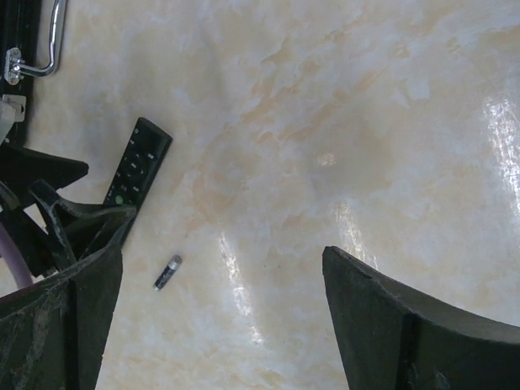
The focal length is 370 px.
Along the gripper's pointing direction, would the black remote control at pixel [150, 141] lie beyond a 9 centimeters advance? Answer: Yes.
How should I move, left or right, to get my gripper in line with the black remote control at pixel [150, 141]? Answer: Left.
